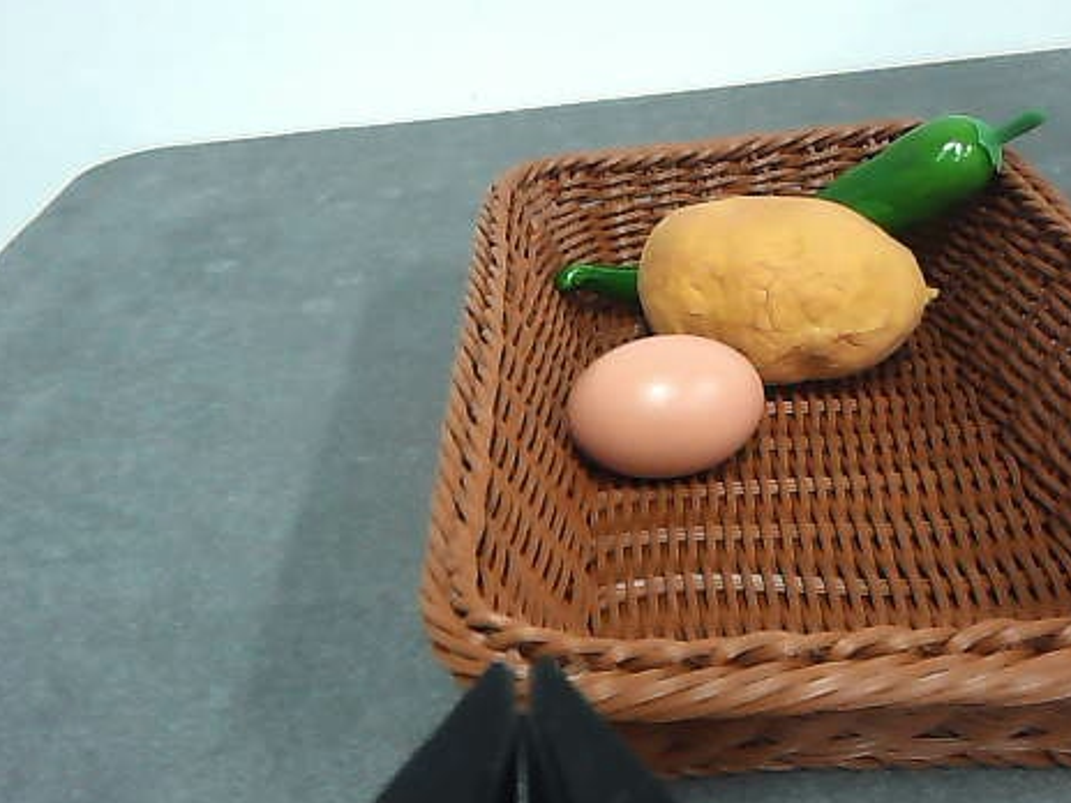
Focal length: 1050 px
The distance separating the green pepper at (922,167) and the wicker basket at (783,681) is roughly 9.7 inches.
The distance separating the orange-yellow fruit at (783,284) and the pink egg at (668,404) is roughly 2.3 inches.
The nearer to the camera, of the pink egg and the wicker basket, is the wicker basket.
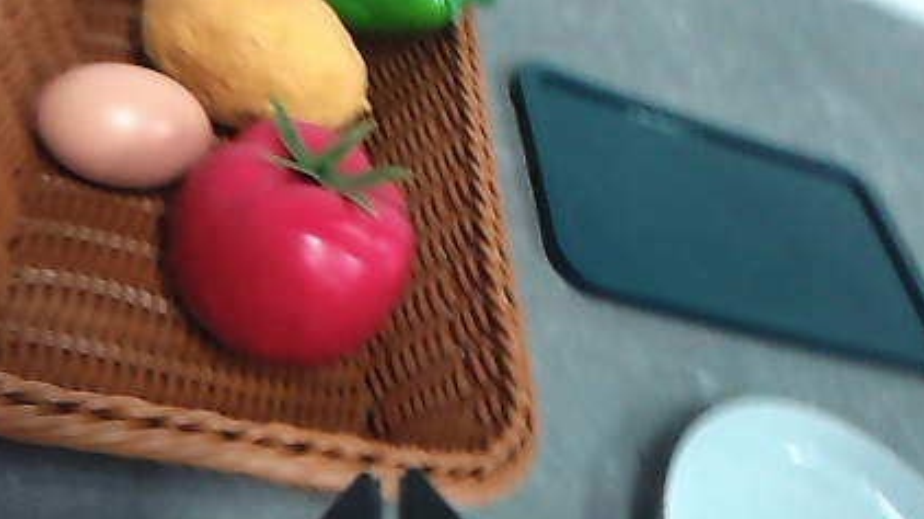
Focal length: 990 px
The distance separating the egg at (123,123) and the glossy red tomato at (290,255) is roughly 3.4 inches.
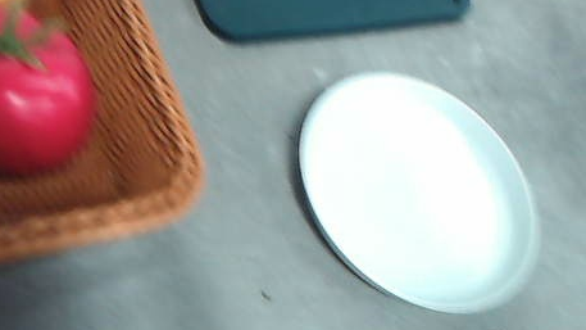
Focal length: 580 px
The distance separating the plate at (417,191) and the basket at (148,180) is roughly 8.0 inches.
